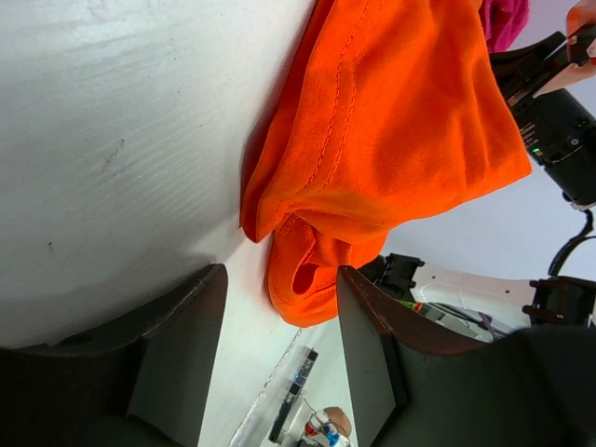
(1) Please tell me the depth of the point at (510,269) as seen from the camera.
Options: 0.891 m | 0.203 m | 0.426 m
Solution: 0.891 m
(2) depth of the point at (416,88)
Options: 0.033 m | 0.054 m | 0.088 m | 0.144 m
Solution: 0.144 m
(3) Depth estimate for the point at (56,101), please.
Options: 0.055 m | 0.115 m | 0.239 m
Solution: 0.055 m
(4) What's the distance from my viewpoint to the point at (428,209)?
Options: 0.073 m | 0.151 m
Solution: 0.151 m
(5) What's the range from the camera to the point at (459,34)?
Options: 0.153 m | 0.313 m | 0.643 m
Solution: 0.153 m
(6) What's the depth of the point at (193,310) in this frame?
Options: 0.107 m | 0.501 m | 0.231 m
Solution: 0.107 m
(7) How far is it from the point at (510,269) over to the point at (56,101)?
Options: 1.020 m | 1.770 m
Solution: 1.020 m
